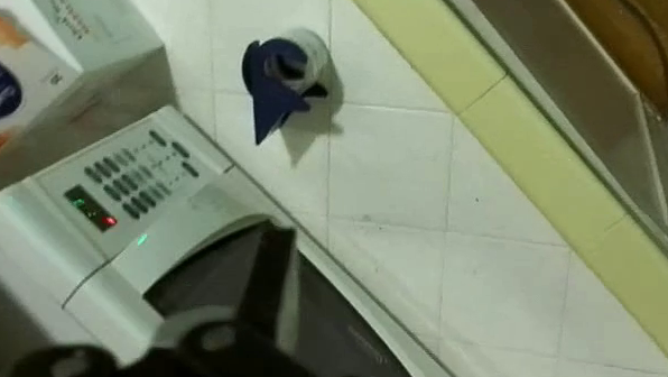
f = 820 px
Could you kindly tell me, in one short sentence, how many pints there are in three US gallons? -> There are 24 US pints in three US gallons.
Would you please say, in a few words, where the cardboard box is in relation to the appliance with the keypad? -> On top of it
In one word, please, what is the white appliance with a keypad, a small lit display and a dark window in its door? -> Microwave
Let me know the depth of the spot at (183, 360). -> 11.2cm
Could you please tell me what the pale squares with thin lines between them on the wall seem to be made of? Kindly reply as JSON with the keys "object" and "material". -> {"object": "wall squares", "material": "ceramic tile"}
